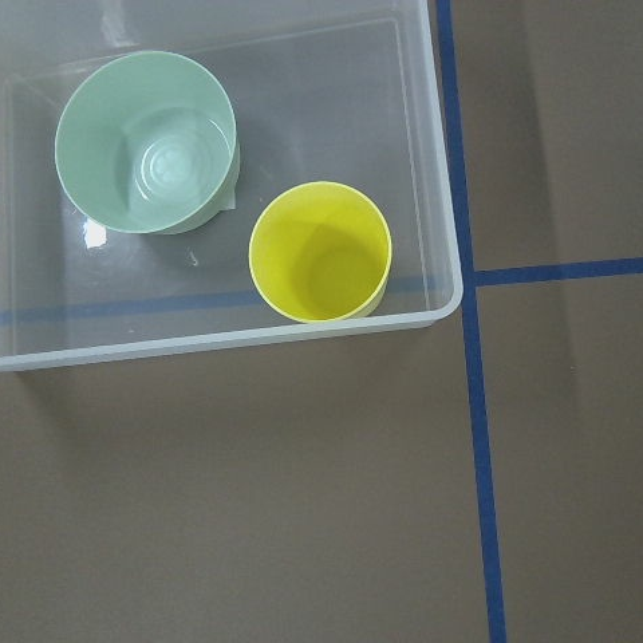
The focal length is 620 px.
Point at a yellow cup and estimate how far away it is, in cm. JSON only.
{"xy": [319, 252], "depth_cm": 40.9}
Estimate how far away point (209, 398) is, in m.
0.413
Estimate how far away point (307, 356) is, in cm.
40.9
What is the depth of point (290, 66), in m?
0.434
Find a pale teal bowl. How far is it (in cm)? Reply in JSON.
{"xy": [146, 141], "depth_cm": 43.9}
